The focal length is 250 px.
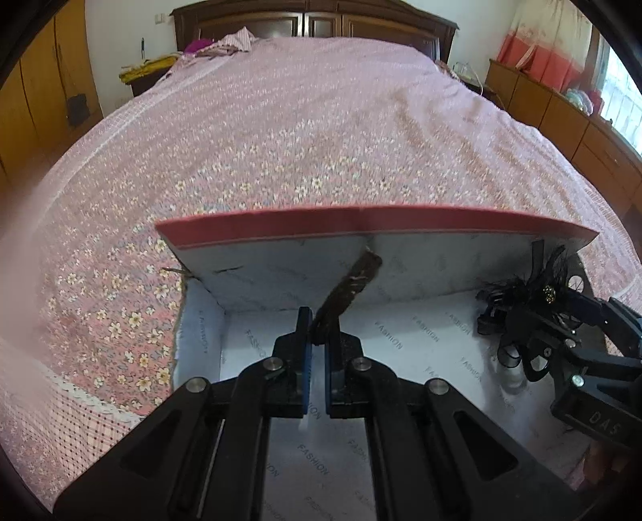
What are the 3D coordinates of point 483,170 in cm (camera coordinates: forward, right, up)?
(26.3, 22.5, 11.6)

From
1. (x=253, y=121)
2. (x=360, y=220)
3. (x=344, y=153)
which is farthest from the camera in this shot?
(x=253, y=121)

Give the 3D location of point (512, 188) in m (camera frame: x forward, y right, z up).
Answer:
(0.249, 0.265, 0.091)

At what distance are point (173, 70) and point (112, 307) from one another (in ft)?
4.54

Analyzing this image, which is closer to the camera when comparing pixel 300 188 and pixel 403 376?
pixel 403 376

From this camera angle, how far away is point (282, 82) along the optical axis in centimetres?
49.9

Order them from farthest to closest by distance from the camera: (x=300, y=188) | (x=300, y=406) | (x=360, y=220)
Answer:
(x=300, y=188), (x=360, y=220), (x=300, y=406)

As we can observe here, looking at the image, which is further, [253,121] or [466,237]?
[253,121]

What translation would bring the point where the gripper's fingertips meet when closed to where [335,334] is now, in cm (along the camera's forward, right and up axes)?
(-3.5, 0.7, 0.3)

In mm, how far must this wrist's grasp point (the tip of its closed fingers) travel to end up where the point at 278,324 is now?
28

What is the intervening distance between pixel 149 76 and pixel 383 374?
5.970ft

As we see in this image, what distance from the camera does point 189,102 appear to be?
425 mm

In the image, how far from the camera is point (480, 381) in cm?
11.9

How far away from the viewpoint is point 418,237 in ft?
0.32

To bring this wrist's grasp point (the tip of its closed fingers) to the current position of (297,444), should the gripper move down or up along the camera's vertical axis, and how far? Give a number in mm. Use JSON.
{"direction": "down", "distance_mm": 65}

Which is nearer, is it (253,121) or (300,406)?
(300,406)

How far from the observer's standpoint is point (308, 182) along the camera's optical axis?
227mm

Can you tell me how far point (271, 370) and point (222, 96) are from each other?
564 millimetres

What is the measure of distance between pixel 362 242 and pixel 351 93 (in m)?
0.48

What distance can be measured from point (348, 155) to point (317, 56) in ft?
3.07

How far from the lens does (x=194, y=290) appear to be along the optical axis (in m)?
0.10

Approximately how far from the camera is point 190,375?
89 mm

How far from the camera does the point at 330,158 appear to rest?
255mm

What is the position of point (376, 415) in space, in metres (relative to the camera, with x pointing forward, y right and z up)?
(0.054, 0.016, -0.042)

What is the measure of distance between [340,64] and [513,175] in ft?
2.47

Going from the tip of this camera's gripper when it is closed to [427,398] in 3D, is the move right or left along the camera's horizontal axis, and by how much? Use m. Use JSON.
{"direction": "right", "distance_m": 0.033}

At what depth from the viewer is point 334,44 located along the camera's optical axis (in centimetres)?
97.8
